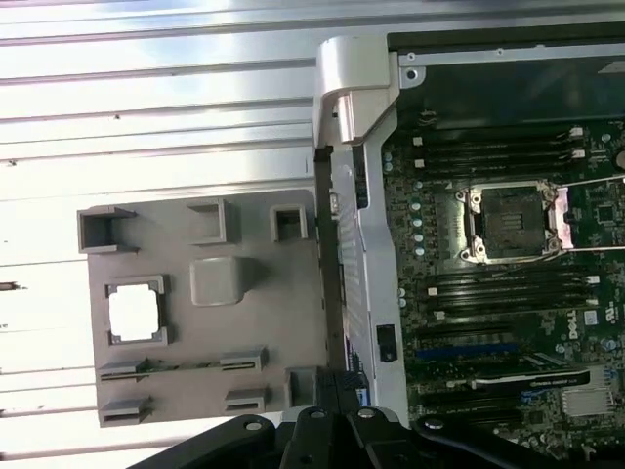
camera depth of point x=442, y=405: 13.8 inches
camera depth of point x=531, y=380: 11.2 inches
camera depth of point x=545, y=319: 14.1 inches
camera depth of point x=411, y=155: 14.1 inches
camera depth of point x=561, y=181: 14.3 inches
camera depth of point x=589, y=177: 14.4 inches
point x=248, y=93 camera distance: 15.0 inches
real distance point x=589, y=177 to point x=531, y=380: 8.2 inches
